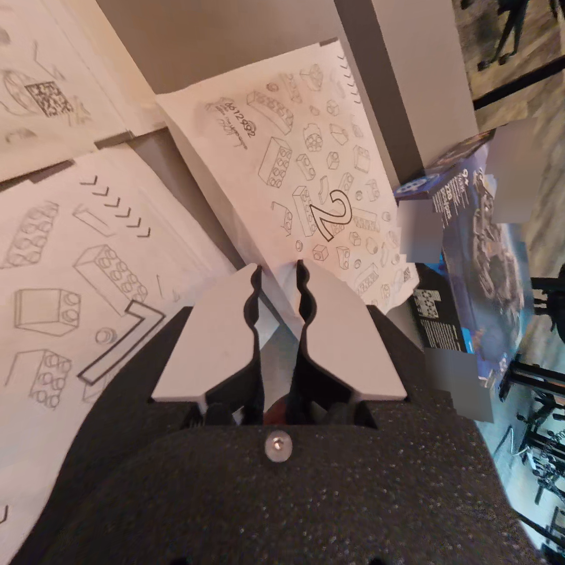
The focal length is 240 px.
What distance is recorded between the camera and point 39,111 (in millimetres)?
96

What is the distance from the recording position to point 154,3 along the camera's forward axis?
12.3 centimetres

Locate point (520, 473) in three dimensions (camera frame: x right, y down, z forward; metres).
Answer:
(2.725, 2.183, 2.711)

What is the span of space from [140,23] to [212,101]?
0.056m

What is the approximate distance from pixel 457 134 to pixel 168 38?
1.056 feet

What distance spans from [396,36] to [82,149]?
282mm

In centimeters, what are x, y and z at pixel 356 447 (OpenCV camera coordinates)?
(1.5, 3.4, 4.9)

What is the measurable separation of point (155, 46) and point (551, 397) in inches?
155.66

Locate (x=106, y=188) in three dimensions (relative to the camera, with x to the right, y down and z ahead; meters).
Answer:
(-0.080, -0.043, 0.108)

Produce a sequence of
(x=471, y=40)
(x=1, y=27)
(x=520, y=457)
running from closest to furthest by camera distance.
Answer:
(x=1, y=27) < (x=471, y=40) < (x=520, y=457)

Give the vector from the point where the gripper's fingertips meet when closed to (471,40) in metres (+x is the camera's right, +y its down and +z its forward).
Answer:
(1.285, -1.634, 1.466)

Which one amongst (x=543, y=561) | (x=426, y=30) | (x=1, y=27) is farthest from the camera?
(x=426, y=30)

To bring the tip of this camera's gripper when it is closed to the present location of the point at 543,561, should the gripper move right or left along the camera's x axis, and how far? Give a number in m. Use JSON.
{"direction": "right", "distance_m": 0.044}

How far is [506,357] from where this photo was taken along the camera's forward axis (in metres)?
0.287

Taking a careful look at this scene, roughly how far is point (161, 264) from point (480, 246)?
0.279 m

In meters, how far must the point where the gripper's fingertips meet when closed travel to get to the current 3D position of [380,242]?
0.091

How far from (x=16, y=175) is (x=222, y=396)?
0.123 m

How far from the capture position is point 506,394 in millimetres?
2272

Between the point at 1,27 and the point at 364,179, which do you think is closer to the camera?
the point at 1,27

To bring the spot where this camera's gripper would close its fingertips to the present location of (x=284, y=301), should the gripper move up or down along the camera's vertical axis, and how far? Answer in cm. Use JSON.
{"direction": "down", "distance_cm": 2.1}

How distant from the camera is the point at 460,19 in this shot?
1524 mm

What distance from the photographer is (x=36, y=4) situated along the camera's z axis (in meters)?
0.095

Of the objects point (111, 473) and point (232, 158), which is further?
point (232, 158)

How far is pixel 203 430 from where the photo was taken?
5.2 cm

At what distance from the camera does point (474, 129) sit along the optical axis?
310mm

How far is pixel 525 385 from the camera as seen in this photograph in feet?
7.309

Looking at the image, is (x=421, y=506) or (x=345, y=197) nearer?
(x=421, y=506)
